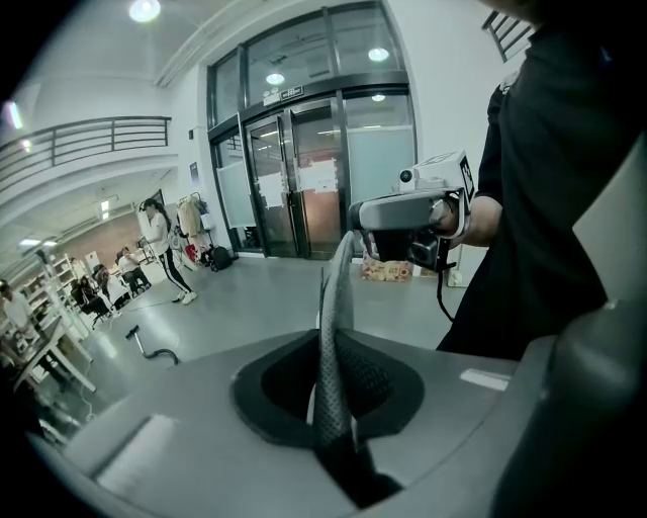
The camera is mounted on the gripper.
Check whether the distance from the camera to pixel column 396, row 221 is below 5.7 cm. No
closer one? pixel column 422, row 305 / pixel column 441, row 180 pixel column 441, row 180
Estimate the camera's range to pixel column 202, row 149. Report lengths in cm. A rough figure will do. 208
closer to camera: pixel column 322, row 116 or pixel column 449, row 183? pixel column 449, row 183
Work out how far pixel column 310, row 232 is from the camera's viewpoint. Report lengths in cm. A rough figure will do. 245
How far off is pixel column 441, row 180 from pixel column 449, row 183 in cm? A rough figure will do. 1
